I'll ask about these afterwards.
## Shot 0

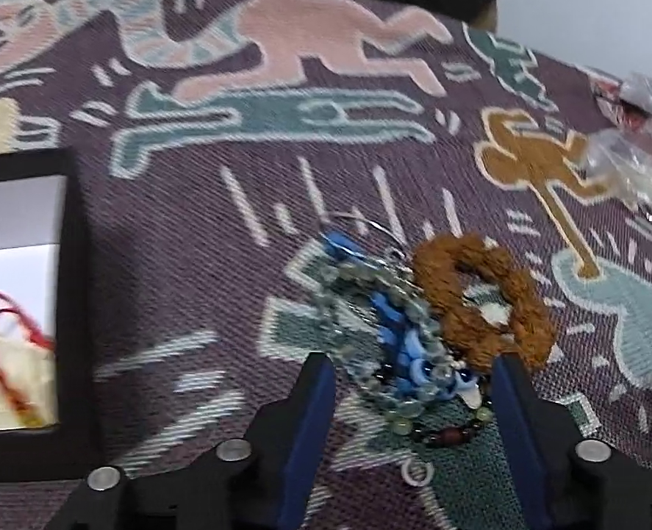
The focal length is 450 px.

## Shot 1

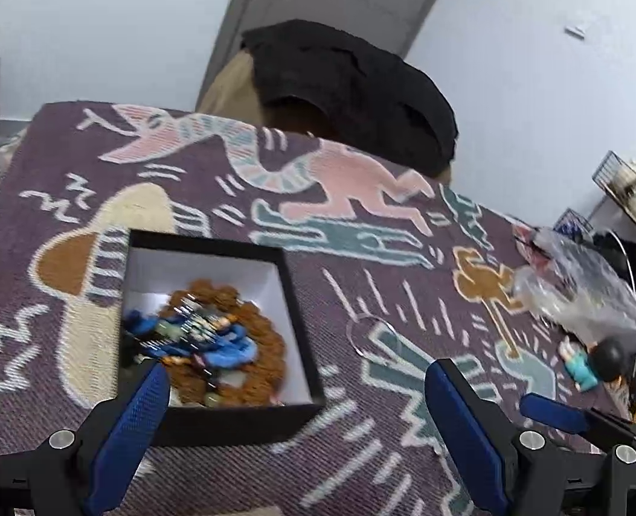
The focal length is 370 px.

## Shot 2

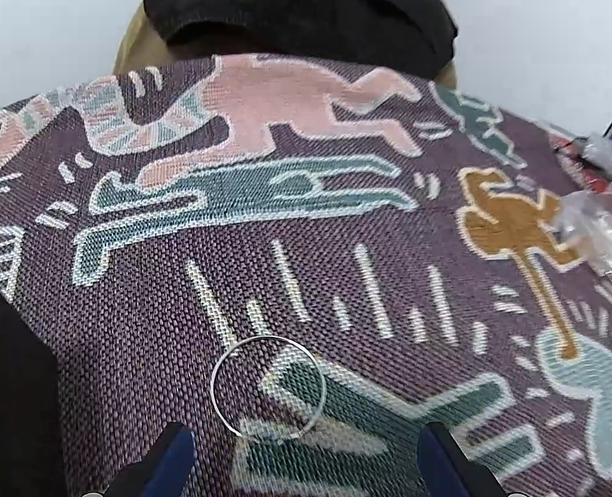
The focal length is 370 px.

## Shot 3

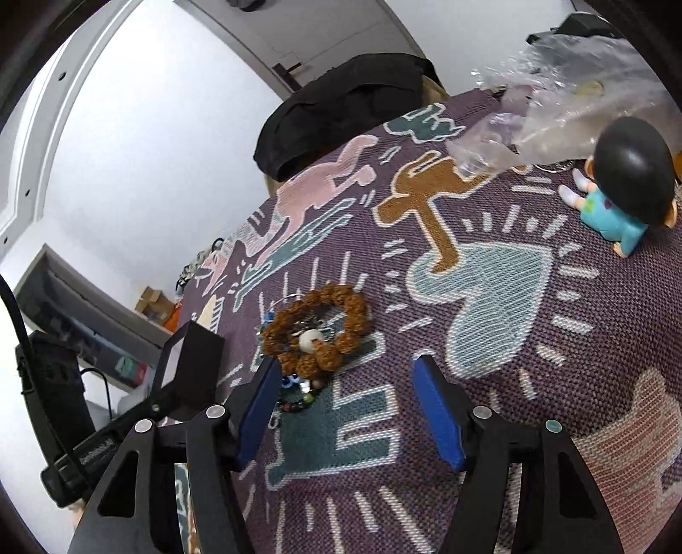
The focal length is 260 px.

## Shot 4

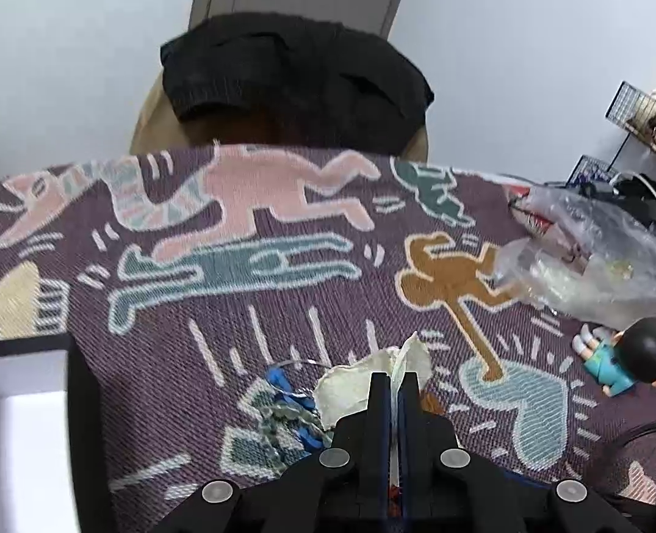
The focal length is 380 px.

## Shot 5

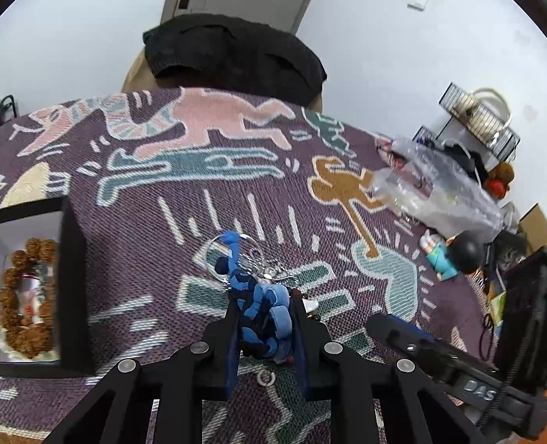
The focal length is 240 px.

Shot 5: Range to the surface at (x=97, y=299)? 0.141 metres
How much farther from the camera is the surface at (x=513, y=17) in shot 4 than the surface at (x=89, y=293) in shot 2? 0.707 metres
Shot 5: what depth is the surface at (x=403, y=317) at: 0.225 metres
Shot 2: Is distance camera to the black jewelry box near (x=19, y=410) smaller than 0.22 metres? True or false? true
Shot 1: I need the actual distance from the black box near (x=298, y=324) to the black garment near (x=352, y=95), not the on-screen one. 0.571 metres
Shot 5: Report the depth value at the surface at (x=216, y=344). 0.078 metres
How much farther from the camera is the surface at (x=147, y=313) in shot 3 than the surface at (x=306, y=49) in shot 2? 1.670 metres
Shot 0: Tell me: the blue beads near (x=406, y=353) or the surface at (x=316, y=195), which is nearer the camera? the blue beads near (x=406, y=353)
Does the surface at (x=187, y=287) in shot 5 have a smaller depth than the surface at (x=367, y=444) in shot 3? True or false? false
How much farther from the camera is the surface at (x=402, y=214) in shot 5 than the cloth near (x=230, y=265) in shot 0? 0.148 metres
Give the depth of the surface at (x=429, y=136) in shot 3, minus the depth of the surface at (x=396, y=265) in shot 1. -0.090 metres
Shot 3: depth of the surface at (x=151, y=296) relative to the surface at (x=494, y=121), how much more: 1.898 metres
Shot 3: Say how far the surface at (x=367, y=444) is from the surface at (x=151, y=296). 2.756 metres
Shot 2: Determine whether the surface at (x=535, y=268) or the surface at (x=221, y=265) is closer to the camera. the surface at (x=221, y=265)
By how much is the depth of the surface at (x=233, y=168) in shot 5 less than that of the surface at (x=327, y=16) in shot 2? 0.179 metres
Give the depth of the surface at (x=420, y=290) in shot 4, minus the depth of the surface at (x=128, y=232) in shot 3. -1.305 metres
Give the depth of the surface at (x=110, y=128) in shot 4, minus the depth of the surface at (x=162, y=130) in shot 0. 1.113 metres
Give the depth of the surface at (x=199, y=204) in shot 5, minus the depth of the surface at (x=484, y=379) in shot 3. 0.104 metres
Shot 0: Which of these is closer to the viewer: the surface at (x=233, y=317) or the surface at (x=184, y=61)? the surface at (x=233, y=317)
